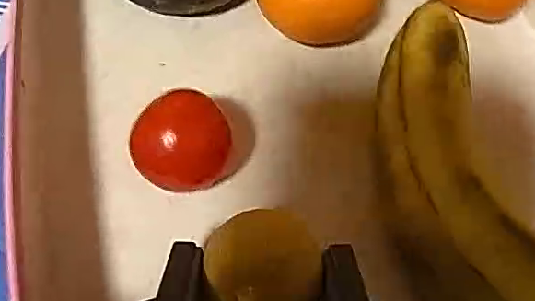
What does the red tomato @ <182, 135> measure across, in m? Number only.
0.024
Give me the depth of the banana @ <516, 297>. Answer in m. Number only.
0.117
